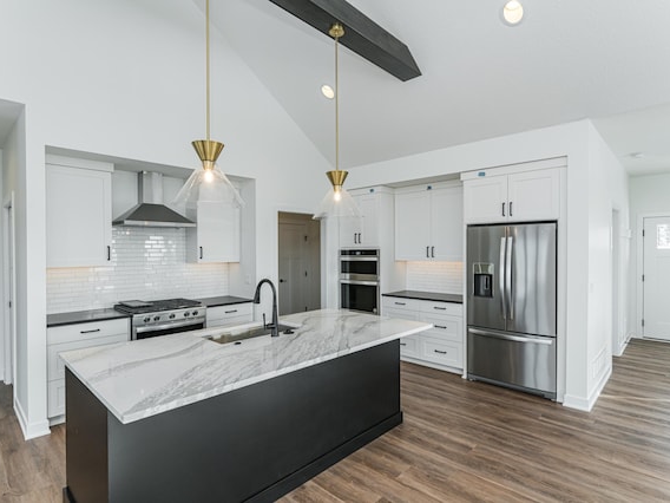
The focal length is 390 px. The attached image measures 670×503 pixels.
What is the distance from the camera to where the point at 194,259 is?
476 cm

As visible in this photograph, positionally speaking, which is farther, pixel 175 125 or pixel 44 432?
pixel 175 125

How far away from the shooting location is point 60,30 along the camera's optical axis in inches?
132

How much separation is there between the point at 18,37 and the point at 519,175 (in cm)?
473

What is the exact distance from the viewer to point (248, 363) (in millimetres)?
2180

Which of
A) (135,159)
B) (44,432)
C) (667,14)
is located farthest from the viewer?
(135,159)

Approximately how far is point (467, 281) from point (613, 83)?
235cm

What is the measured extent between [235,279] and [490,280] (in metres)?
3.22

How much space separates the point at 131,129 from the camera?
3839 millimetres

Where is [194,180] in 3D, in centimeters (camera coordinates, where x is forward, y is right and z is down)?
(251, -91, -46)

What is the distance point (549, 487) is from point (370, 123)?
397cm

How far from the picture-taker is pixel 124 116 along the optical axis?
12.4ft

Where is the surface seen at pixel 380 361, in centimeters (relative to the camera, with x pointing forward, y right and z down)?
(328, 38, 93)

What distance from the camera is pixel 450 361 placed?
16.0 ft

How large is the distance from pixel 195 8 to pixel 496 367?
5096mm

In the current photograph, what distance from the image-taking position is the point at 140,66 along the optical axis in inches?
152

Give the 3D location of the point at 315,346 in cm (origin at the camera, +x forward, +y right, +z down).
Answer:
(255, -13, 62)

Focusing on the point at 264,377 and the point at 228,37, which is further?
the point at 228,37

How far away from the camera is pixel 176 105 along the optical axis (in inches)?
163

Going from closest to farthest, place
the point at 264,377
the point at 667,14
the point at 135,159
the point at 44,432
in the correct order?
the point at 264,377 → the point at 667,14 → the point at 44,432 → the point at 135,159

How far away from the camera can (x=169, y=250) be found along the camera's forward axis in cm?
480

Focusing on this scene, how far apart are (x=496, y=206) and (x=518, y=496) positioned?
113 inches

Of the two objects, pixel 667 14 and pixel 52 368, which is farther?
pixel 52 368
